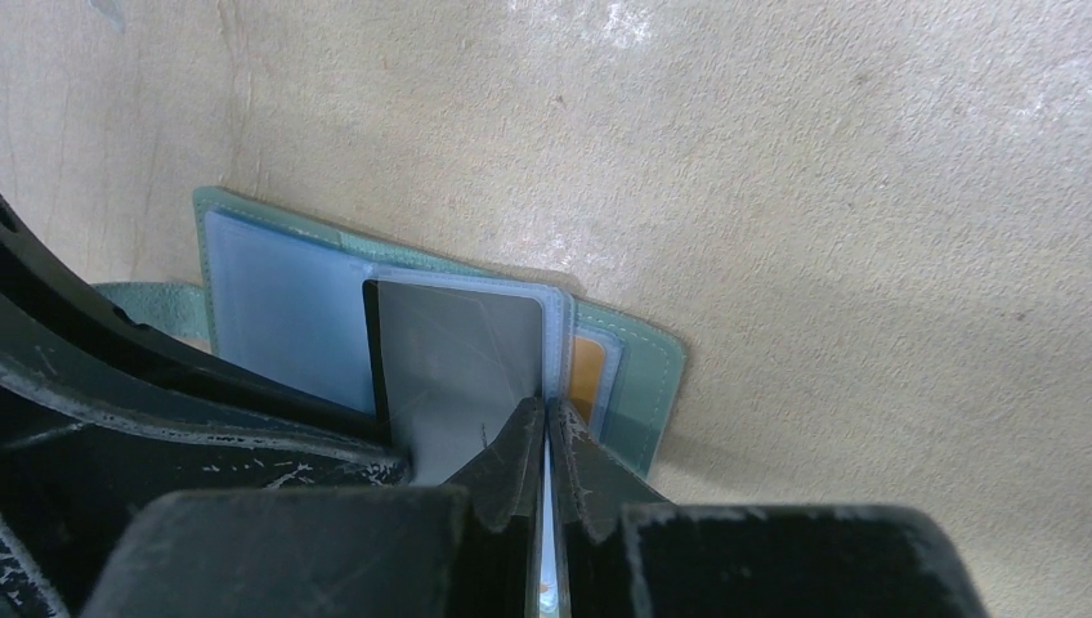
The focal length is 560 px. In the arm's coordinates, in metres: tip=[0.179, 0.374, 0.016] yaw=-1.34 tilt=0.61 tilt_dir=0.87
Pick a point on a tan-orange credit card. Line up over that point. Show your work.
Tan-orange credit card: at (589, 354)
Where the gripper would land: (561, 401)
Error right in the image ≈ 0.008 m
Error up in the image ≈ 0.016 m
Image right, in the arm's axes = (cos(yaw), sin(yaw)) = (cos(-1.34), sin(-1.34)) = (0.229, -0.973)
Image up, in the arm's axes = (-sin(yaw), cos(yaw)) = (0.973, 0.229)
Move = error right × image right + error up × image up = 0.008 × (0.229, -0.973) + 0.016 × (0.973, 0.229) = (0.017, -0.004) m
New position = tip + move = (0.179, 0.374) + (0.017, -0.004) = (0.196, 0.370) m
Length of the move = √(0.017² + (-0.004)²) = 0.017 m
Lined up to begin with (within 0.02 m)? 0.017 < 0.02, so yes
